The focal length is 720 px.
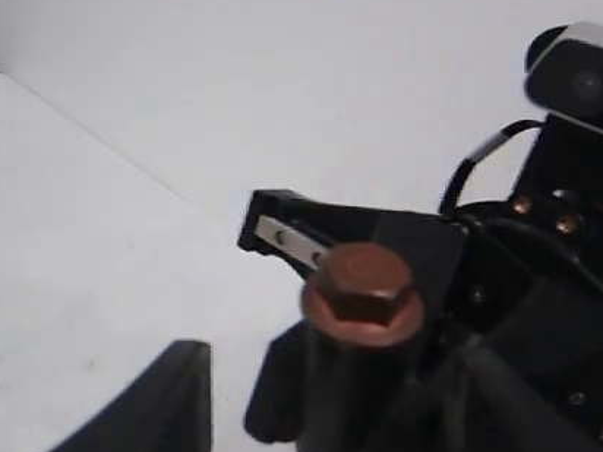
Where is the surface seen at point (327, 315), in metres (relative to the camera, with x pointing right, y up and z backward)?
(0.004, -0.015, -0.120)

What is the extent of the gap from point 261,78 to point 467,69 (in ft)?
0.685

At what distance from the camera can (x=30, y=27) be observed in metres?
0.815

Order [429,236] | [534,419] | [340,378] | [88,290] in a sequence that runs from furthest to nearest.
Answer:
[88,290], [429,236], [340,378], [534,419]

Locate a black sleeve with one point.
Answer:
[344,398]

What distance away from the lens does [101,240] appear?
660 millimetres

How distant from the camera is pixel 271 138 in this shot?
0.750 meters

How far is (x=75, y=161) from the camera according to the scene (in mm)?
762

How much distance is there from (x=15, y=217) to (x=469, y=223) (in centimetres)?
52.5

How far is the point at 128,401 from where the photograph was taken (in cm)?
9.6

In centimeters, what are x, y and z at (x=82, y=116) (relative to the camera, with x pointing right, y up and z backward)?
(-24.8, 12.5, -82.9)

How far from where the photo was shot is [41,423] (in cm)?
45.6

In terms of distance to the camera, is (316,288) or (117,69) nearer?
(316,288)

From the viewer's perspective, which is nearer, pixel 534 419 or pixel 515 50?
pixel 534 419

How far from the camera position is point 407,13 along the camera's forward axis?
0.650 metres

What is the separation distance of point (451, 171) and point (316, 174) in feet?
0.460

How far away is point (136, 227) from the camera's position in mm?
710

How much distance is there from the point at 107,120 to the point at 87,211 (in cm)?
16.7
